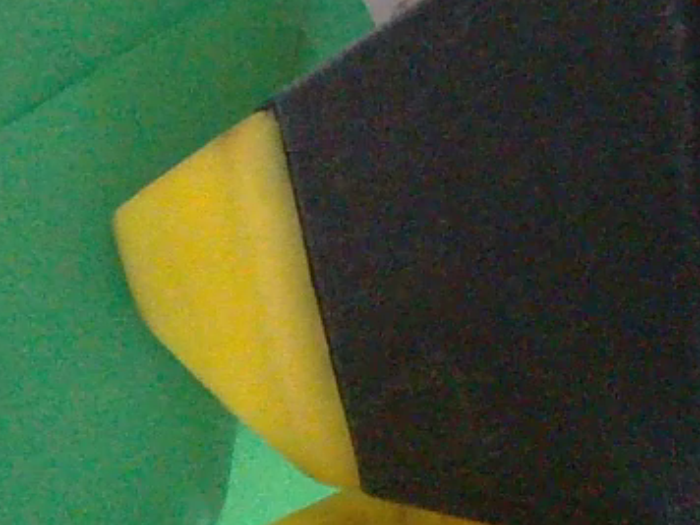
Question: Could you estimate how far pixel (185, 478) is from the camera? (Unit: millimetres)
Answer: About 108 millimetres.

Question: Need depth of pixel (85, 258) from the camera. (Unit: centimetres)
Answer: About 9.3 centimetres.

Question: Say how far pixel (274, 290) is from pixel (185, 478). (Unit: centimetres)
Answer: About 5.3 centimetres.

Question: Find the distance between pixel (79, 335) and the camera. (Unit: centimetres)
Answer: About 9.5 centimetres.

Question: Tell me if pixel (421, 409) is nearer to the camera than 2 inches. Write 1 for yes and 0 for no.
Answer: 0

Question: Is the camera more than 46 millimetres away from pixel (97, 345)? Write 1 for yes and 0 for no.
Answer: 1

